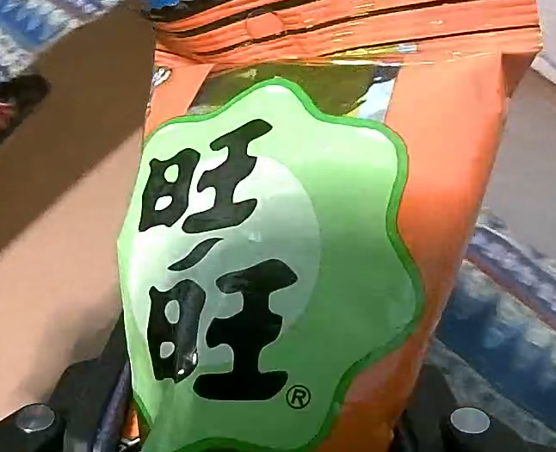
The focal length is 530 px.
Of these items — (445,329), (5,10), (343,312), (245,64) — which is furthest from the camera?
(5,10)

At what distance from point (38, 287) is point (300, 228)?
0.319 m

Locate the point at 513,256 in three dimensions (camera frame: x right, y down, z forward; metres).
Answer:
(0.148, 0.021, 0.311)

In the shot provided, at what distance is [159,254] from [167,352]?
1.6cm

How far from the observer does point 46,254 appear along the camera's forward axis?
0.351m

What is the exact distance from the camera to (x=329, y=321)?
0.071 meters

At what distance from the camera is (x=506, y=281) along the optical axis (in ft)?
1.010

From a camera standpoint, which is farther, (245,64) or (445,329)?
(445,329)

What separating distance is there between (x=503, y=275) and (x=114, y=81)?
0.942 feet

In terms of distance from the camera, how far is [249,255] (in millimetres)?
75

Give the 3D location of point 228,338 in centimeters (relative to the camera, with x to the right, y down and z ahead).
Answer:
(-0.7, 1.6, 7.4)

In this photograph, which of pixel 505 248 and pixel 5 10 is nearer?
pixel 505 248

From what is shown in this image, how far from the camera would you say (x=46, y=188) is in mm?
355

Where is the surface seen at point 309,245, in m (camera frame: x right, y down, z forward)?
(0.004, 0.003, 0.073)

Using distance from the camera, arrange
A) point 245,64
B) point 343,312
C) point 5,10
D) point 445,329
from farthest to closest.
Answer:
point 5,10, point 445,329, point 245,64, point 343,312

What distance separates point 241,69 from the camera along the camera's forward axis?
9.2cm

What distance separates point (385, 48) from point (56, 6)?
1.525 ft

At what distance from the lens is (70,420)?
0.077m

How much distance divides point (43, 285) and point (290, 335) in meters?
0.316

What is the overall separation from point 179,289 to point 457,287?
26.4cm

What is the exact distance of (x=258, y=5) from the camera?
9.2cm

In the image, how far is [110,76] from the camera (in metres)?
0.340
